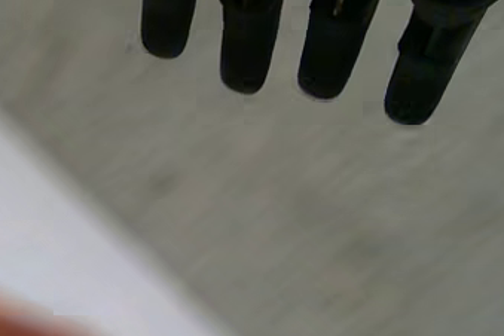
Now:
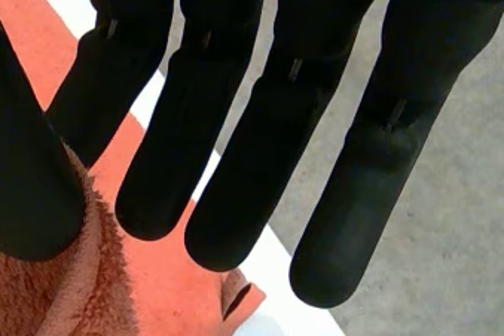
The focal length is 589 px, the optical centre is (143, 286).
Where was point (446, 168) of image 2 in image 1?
[426, 287]
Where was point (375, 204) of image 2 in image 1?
moved
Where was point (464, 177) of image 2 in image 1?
[446, 293]
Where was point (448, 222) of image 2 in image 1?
out of view
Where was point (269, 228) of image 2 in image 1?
out of view
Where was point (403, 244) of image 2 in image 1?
out of view
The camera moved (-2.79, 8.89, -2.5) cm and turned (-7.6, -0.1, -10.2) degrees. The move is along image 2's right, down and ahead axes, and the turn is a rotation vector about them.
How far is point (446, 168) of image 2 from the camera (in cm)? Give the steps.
In image 1: (426, 287)
Lens distortion: small
With the camera's turn undone = (426, 287) rotated by (7.6, 0.1, 10.2) degrees = (430, 259)
Shift in y = 259 − 168 = 91 px
Pixels from centre = 259 − 286 = -27 px
Depth = (focal length × move down − pixels from centre × move ahead) / shift = (589 × 8.89 − (-27) × (-2.5)) / 91 = (5236.21 − 67.5) / 91 = 5168.71 / 91 = 56.8 cm
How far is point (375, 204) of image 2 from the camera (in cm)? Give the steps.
In image 1: it moved, so can't triangulate
Depth ≈ 11.8 cm
